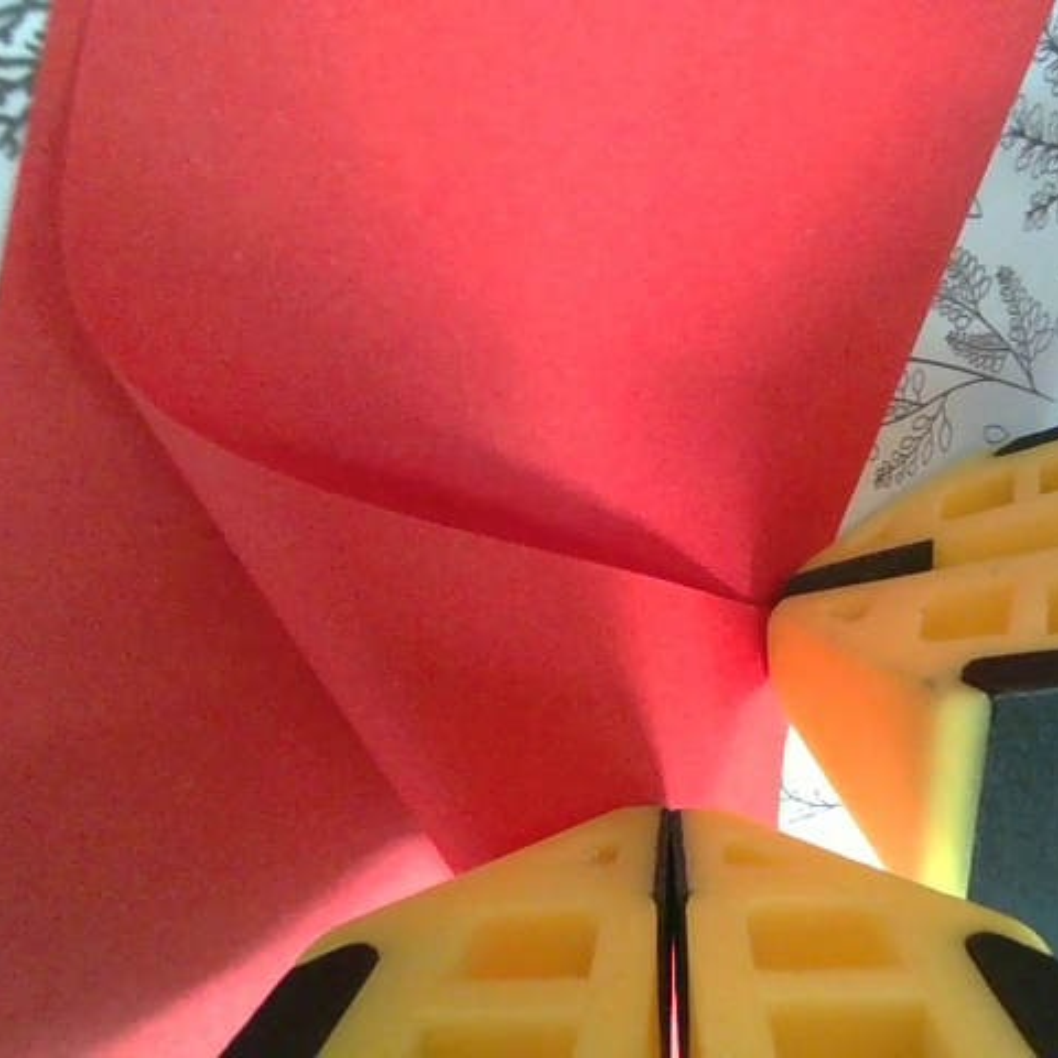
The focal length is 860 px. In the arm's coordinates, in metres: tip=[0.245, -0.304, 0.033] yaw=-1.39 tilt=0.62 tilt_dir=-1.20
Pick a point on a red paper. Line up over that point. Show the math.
Red paper: at (450, 347)
Spot straight below the gripper: (614, 791)
Offset right in the picture ≈ -0.013 m
Offset up in the picture ≈ 0.053 m
Picture right, in the arm's axes = (cos(yaw), sin(yaw)) = (cos(-1.39), sin(-1.39)) = (0.180, -0.984)
Picture up, in the arm's axes = (-sin(yaw), cos(yaw)) = (0.984, 0.180)
Move = offset right × picture right + offset up × picture up = -0.013 × (0.180, -0.984) + 0.053 × (0.984, 0.180) = (0.050, 0.022) m
Goal = tip + move = (0.245, -0.304) + (0.050, 0.022) = (0.295, -0.282) m
Distance to move = √(0.050² + 0.022²) = 0.055 m
Lined up to begin with (within 0.02 m)? 0.055 ≥ 0.02, so no
